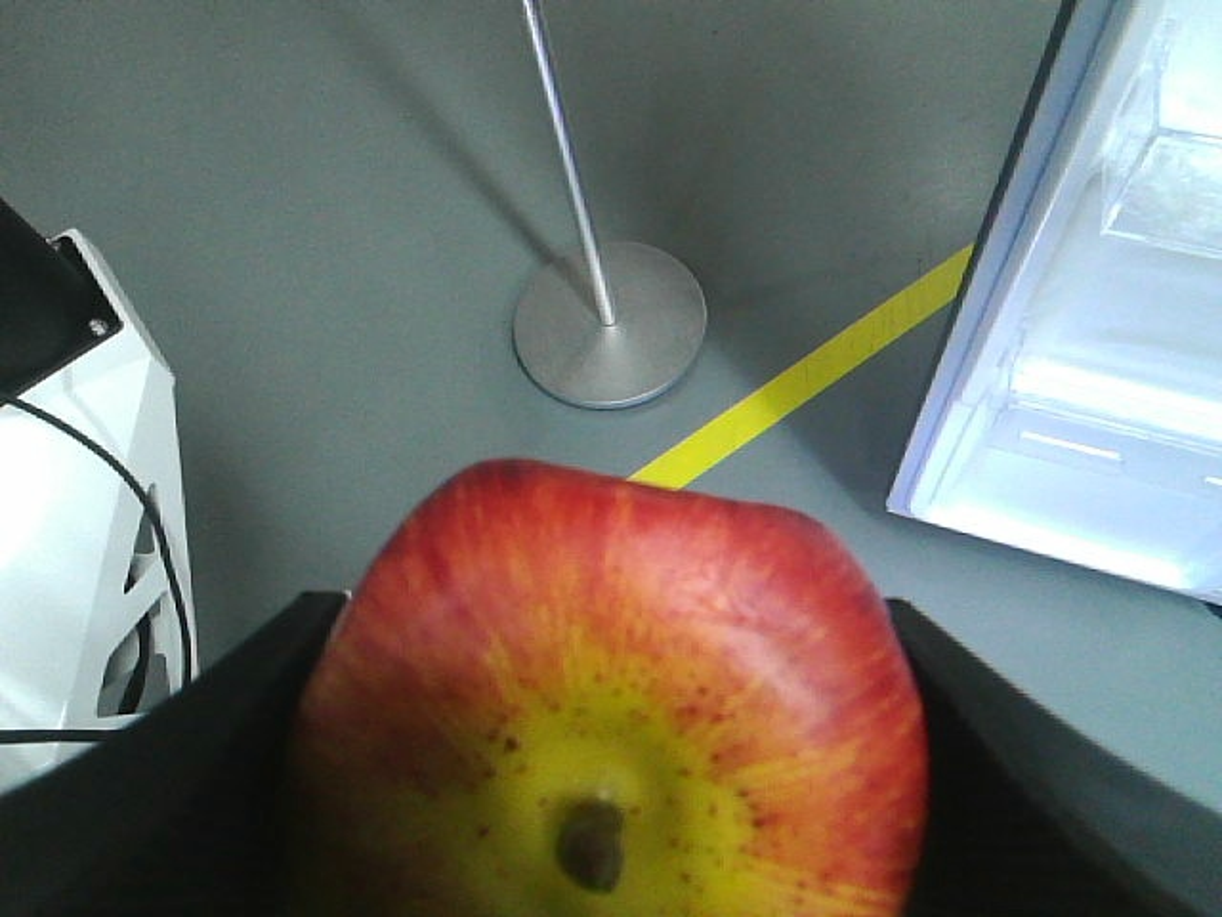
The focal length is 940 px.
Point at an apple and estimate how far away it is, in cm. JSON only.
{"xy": [600, 696], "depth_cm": 8.8}
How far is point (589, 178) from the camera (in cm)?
149.3
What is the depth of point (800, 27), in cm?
160.6
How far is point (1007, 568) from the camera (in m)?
1.115
